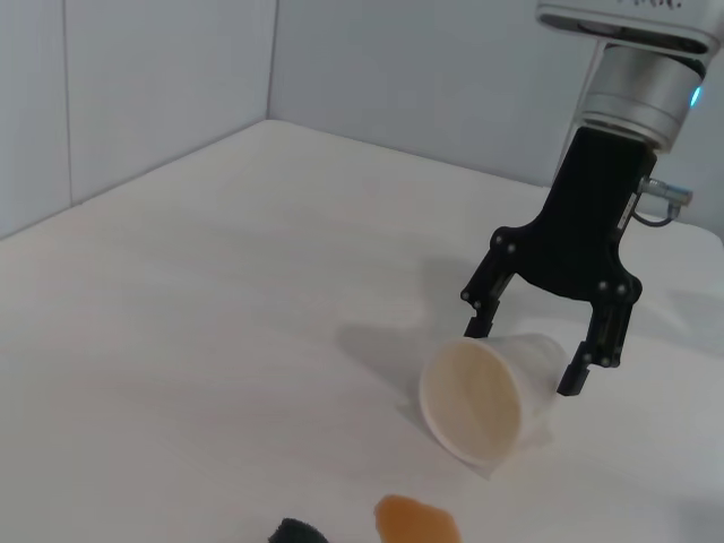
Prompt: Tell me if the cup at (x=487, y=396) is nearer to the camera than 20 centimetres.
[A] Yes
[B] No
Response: B

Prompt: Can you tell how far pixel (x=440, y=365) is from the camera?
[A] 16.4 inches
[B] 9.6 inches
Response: A

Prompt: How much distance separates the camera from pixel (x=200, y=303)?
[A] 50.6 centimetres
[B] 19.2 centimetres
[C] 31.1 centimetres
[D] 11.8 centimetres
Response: A

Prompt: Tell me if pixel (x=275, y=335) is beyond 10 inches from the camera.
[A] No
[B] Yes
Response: B

